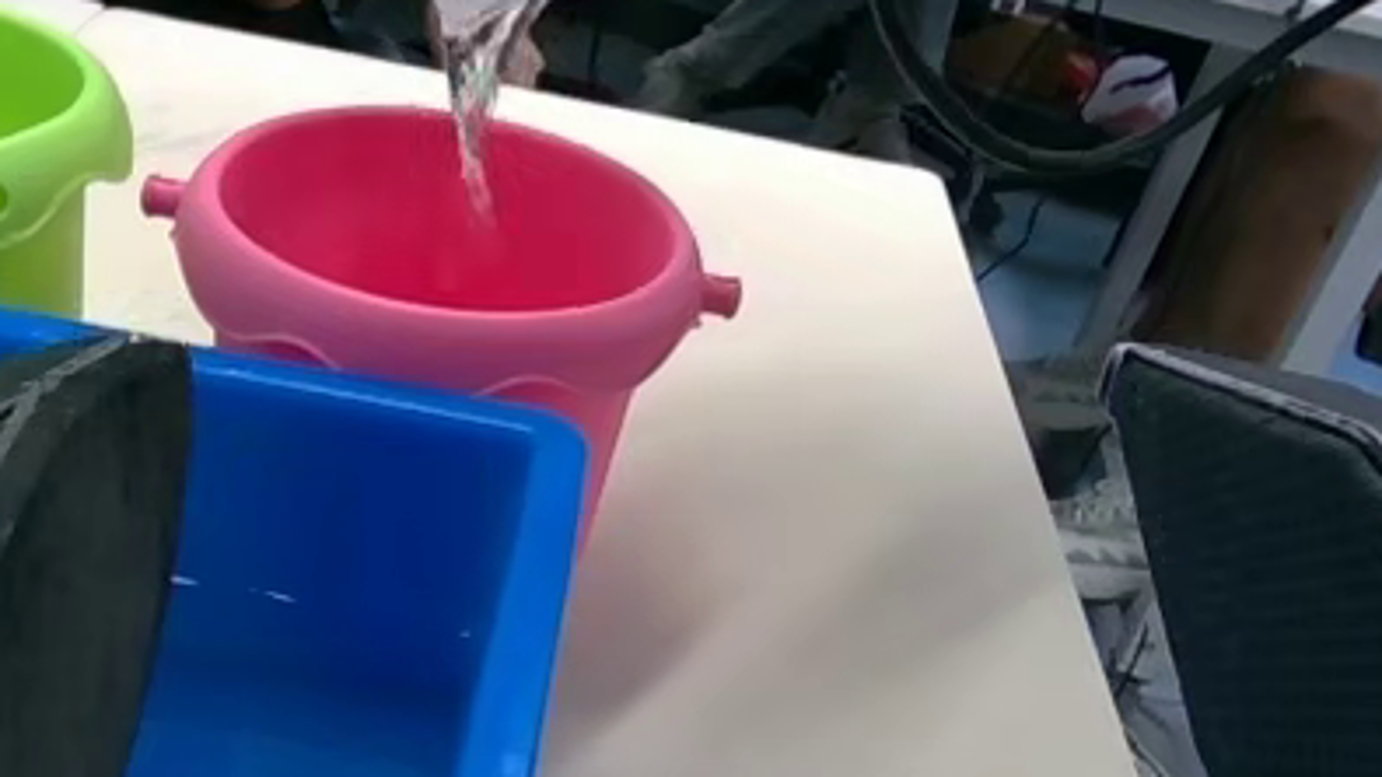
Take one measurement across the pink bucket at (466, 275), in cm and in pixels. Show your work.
Real span: about 11.1 cm
Edge pixels: (213, 157), (660, 366)
Span in pixels = sqrt((660 - 213)^2 + (366 - 157)^2) = 493 px
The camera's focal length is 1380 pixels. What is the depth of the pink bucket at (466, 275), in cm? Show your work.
Distance from the camera = focal length * real span / span in pixels = 1380 * 11.1 / 493 = 31.1 cm
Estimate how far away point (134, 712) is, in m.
0.09
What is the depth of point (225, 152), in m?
0.31
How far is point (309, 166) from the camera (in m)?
0.33
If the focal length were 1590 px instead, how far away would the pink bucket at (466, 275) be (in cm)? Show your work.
Distance from the camera = focal length * real span / span in pixels = 1590 * 11.1 / 493 = 35.8 cm
